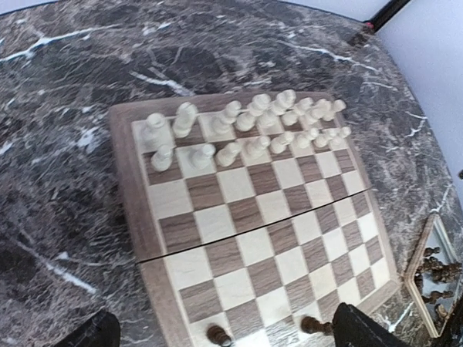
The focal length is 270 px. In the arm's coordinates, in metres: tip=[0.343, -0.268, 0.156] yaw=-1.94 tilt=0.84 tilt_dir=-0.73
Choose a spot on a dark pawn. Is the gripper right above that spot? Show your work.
Dark pawn: pixel (216, 335)
Where the gripper would land: (173, 303)
Offset right in the picture ~ 0.030 m
Offset up in the picture ~ -0.025 m
Picture right, in the arm's axes = (cos(yaw), sin(yaw)) = (cos(-1.94), sin(-1.94)) = (-0.361, -0.933)
Picture up, in the arm's axes = (-sin(yaw), cos(yaw)) = (0.933, -0.361)
Move = offset right * picture right + offset up * picture up = 0.030 * (-0.361, -0.933) + (-0.025) * (0.933, -0.361) = (-0.034, -0.019) m
Goal = tip + move = (0.343, -0.268) + (-0.034, -0.019) = (0.309, -0.287) m
Length of the move = sqrt((-0.034)**2 + (-0.019)**2) = 0.039 m
Lined up (within 0.02 m)? 0.039 >= 0.02, so no
